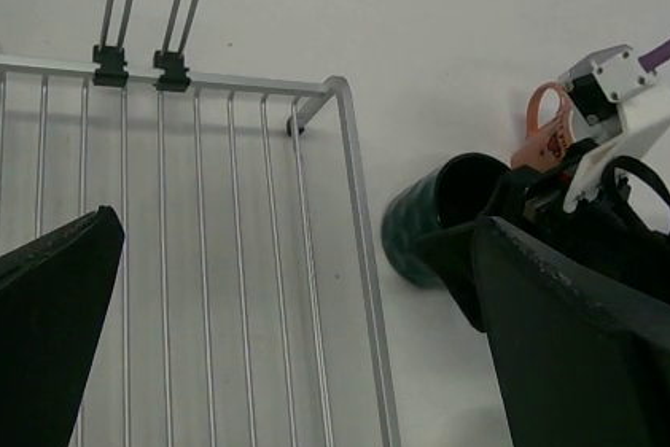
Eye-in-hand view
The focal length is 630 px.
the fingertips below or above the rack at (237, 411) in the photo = above
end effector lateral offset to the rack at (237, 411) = 4.8 cm to the left
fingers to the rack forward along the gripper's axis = 4.6 cm
